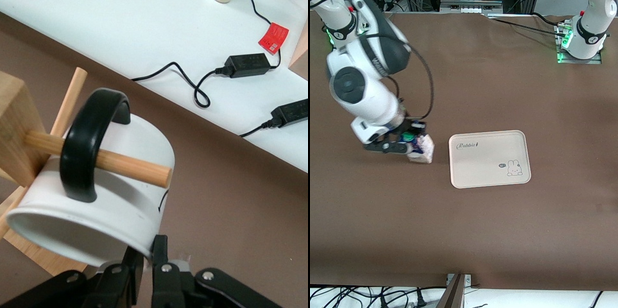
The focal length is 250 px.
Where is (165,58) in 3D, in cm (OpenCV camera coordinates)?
(2.6, -21.8, 57.0)

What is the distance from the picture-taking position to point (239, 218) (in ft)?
1.516

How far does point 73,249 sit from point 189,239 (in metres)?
0.283

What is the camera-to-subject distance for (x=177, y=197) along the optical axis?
0.453 m

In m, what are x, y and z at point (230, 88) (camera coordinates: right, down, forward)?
(0.182, -0.156, 0.584)

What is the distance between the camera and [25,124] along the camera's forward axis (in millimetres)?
121

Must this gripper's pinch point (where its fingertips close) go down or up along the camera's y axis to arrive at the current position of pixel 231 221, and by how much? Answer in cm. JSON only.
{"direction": "down", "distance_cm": 6.2}

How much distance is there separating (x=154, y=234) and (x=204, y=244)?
1.039 feet

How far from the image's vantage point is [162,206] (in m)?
0.162

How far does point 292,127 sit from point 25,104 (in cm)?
60.9

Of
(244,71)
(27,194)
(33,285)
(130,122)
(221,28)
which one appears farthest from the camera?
(221,28)

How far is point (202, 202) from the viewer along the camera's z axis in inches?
18.05

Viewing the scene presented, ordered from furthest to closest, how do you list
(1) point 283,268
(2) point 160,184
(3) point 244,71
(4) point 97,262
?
(3) point 244,71 → (1) point 283,268 → (4) point 97,262 → (2) point 160,184

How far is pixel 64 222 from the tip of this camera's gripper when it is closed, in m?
0.068

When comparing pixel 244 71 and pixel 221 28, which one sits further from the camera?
pixel 221 28

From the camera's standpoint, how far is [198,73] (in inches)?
22.64

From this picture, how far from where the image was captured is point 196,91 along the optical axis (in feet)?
1.816

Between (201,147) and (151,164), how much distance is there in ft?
1.315

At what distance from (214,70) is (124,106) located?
506mm

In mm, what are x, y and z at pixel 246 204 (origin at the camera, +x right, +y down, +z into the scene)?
(180, 98, 475)

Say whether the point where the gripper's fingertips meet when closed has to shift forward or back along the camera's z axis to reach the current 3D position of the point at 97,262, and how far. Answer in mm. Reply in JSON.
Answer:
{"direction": "forward", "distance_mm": 25}

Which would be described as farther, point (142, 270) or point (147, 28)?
point (147, 28)

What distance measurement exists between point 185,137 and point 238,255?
0.242 metres

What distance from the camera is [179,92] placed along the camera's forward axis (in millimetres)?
548

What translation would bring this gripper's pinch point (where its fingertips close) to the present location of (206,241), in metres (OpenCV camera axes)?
(0.096, 0.090, 0.270)

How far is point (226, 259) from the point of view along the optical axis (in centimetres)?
43.0
